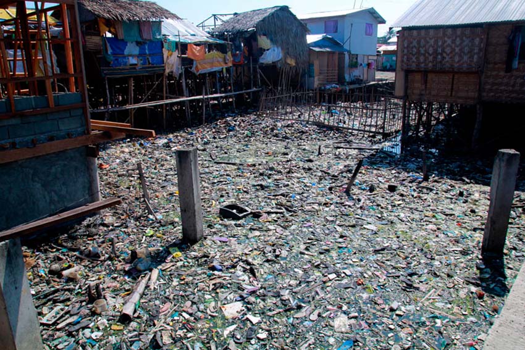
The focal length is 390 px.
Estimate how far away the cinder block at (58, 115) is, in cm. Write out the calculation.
Opposite edges: (47, 116), (69, 113)
Physical size ≈ 37.5 cm
Size in pixels = √((69 - 47)² + (116 - 113)²) = 22 px
Depth = focal length × physical size / size in pixels = 390 × 37.5 / 22 = 664.8 cm
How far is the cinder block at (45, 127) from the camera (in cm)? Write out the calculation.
Opposite edges: (34, 127), (57, 126)
Physical size ≈ 38.0 cm
Size in pixels = √((57 - 34)² + (127 - 126)²) = 23 px
Depth = focal length × physical size / size in pixels = 390 × 38.0 / 23 = 644.3 cm
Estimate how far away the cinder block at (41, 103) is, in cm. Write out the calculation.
Opposite edges: (33, 102), (48, 102)
Physical size ≈ 23.0 cm
Size in pixels = 48 - 33 = 15 px
Depth = focal length × physical size / size in pixels = 390 × 23.0 / 15 = 598.0 cm
